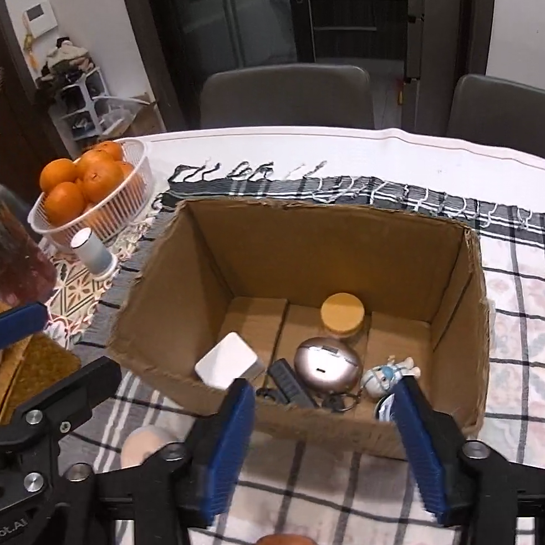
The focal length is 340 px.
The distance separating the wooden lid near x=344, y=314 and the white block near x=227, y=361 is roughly 12 centimeters.
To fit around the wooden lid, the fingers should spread 4 centimeters.
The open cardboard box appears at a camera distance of 28 centimeters.
